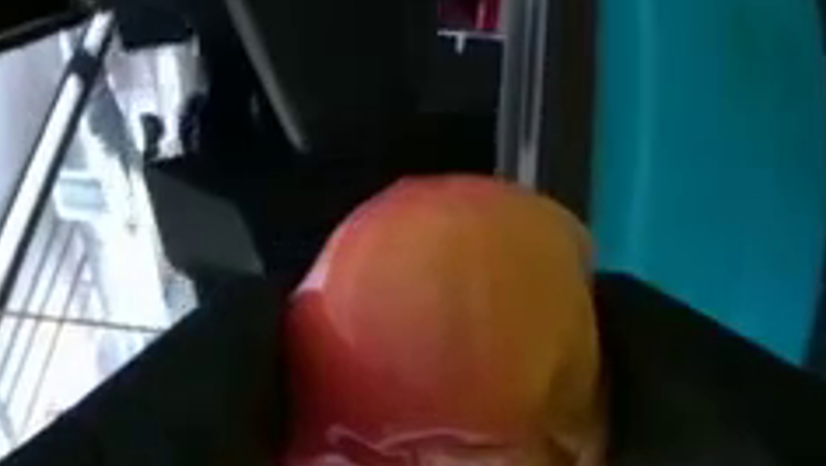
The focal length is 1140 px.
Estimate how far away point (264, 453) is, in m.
0.09
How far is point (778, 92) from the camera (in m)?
0.26
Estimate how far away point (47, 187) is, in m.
3.85
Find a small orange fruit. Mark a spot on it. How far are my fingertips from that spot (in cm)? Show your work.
Where the fingertips would meet: at (439, 335), depth: about 11.0 cm
Small orange fruit: at (439, 331), depth: about 8.5 cm
Ahead = object depth - fingertip depth = 8.5 - 11.0 = -2.5 cm
Right of the fingertips: about -0.2 cm
Down from the fingertips: about -0.5 cm
Straight-line distance = sqrt(ahead^2 + right^2 + down^2) = sqrt((-2.5)^2 + (-0.2)^2 + (-0.5)^2) = 2.6 cm
